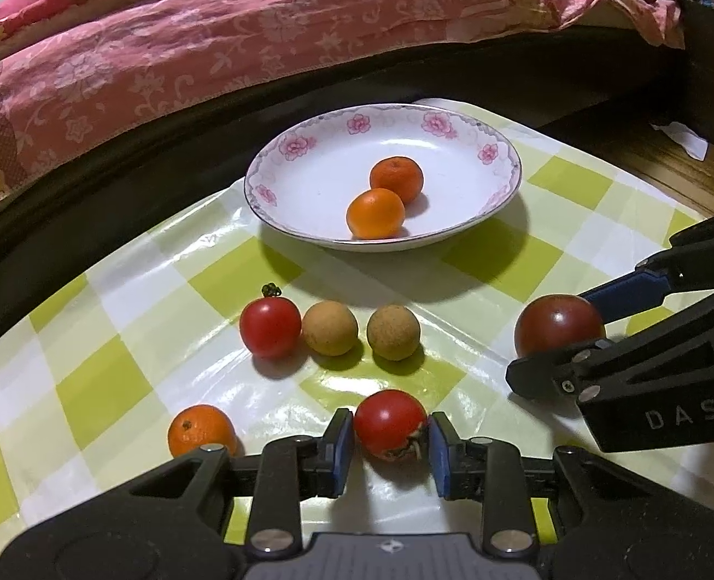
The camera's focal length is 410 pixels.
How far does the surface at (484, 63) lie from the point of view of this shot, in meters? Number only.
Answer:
0.419
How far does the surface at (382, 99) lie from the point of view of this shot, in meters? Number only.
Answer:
0.364
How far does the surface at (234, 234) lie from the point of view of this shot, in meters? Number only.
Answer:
0.271
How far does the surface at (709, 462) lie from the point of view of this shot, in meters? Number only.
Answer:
0.123
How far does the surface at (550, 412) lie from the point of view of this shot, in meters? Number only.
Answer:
0.160
